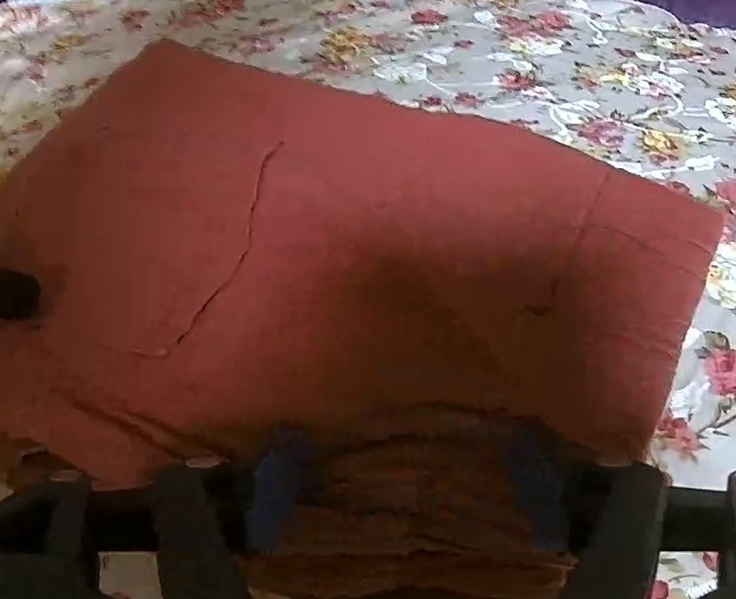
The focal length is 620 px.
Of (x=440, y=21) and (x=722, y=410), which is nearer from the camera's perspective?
(x=722, y=410)

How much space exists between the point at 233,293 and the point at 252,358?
2.6 cm

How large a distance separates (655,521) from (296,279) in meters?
0.137

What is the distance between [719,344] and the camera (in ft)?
0.690

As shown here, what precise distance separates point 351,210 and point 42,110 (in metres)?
0.296

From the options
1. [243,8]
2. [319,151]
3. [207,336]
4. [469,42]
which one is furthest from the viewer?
[243,8]

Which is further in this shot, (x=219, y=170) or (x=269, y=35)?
(x=269, y=35)

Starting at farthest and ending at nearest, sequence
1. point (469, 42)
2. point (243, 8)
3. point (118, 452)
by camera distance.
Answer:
point (243, 8) > point (469, 42) > point (118, 452)

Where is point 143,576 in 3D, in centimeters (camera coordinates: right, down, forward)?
(-6.4, 7.8, 15.9)

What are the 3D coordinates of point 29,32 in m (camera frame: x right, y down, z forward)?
(-0.326, -0.250, 0.505)

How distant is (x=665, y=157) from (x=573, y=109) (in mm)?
61

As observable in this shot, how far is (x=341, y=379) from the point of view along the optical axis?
0.169m

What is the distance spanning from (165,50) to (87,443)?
0.794ft

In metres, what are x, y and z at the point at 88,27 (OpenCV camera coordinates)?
(-0.247, -0.234, 0.482)

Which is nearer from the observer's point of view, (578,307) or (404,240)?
(578,307)

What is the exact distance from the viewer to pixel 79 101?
38.1 cm

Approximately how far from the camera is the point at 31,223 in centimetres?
25.2

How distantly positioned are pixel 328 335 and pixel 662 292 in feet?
0.318

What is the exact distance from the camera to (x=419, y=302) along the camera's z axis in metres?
0.180

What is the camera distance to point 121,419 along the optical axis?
169mm

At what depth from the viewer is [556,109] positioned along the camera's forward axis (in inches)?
12.85

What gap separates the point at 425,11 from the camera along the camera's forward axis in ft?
1.418

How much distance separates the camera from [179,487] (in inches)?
3.50
